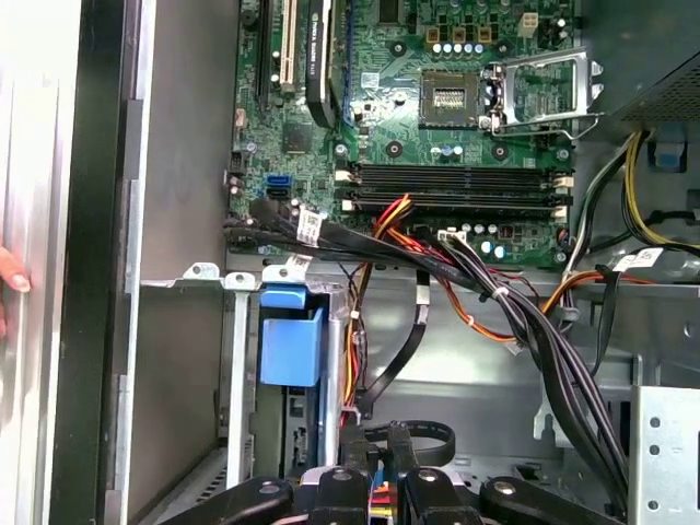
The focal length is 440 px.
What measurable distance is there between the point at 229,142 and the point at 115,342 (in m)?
0.192

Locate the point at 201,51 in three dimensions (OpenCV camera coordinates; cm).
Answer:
(-8.9, -13.2, 26.4)

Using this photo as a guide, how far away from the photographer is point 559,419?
19.9cm

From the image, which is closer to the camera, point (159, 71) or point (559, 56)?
point (159, 71)

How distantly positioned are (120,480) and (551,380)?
0.632 ft

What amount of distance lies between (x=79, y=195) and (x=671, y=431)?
0.779 feet

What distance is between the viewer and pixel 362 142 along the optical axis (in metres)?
0.315

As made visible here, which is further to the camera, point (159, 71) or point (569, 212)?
point (569, 212)

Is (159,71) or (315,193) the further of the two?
(315,193)

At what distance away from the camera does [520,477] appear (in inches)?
11.32

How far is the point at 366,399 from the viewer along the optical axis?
0.286 m

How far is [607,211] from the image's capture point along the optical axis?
1.000 feet

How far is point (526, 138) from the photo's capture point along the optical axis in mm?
305

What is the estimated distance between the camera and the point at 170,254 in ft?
0.764

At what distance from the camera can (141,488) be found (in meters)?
0.205

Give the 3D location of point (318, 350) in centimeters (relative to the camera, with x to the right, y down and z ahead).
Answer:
(-1.2, 3.5, 18.2)

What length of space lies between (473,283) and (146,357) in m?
0.180

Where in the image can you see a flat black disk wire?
(438, 454)
